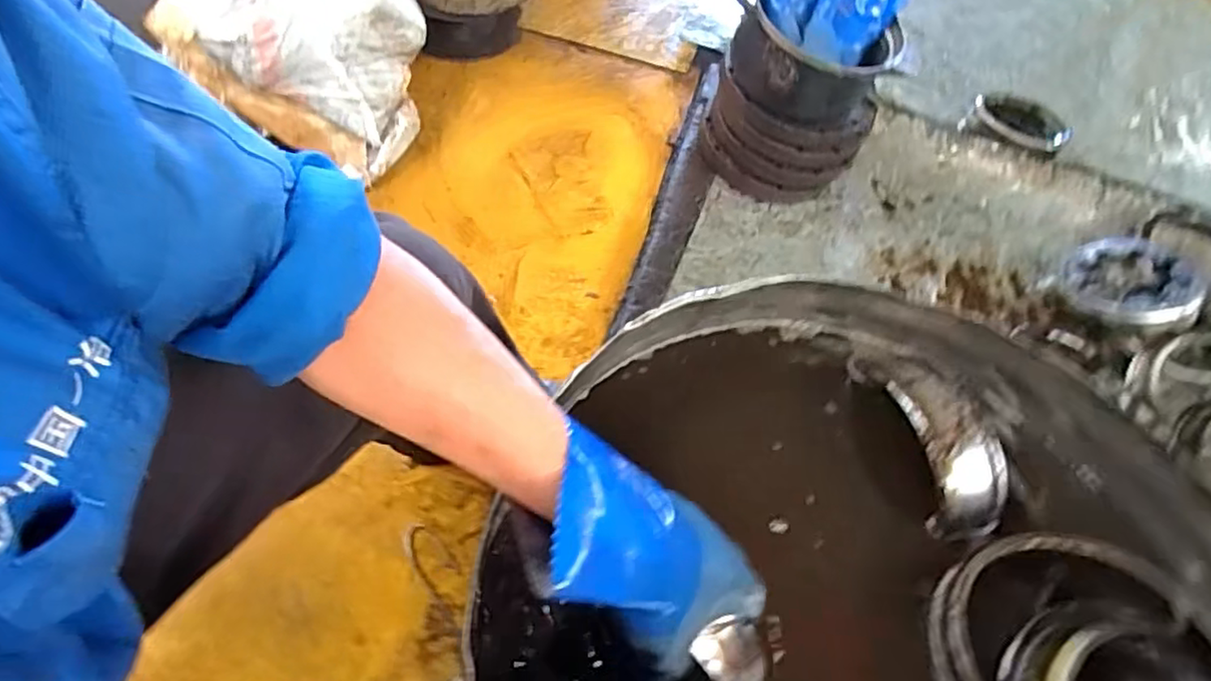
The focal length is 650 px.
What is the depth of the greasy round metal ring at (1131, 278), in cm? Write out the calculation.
Edges: (1062, 263), (1203, 309)
Actual size ~ 23.4 cm
Size in pixels = sqrt((1203 - 1062)**2 + (309 - 263)**2) = 148 px
Distance = focal length * actual size / size in pixels = 650 * 23.4 / 148 = 102.8 cm
